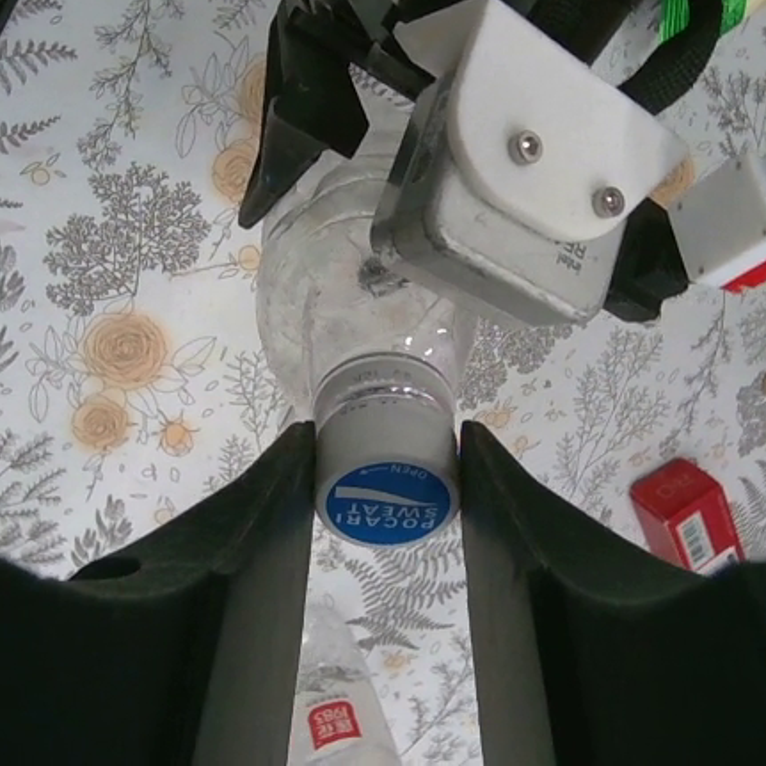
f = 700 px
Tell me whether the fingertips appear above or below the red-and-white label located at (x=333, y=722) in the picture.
above
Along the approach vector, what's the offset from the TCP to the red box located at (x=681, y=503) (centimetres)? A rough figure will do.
14 centimetres
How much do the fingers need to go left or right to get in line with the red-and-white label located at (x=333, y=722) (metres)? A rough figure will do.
left 0.03 metres
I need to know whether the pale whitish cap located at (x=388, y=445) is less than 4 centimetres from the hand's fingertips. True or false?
true
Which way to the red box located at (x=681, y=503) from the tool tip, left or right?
right
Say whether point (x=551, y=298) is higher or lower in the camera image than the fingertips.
higher
